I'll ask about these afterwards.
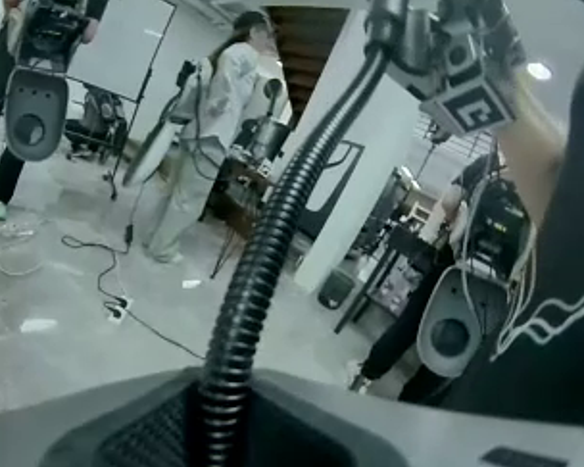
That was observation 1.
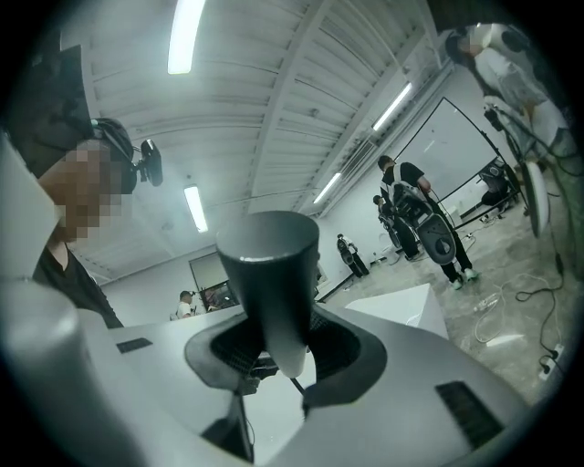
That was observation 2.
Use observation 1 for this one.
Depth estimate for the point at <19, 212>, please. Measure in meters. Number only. 1.18
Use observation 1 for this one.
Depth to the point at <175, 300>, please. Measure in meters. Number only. 1.36
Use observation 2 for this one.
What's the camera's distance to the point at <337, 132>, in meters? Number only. 2.18
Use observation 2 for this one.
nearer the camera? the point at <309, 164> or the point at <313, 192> point at <309, 164>
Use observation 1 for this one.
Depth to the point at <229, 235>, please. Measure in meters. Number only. 2.66
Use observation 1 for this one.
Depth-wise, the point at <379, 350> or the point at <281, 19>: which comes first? point at <379, 350>
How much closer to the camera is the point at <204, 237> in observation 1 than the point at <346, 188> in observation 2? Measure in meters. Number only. 1.50
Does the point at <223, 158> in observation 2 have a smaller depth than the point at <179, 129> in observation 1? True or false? false
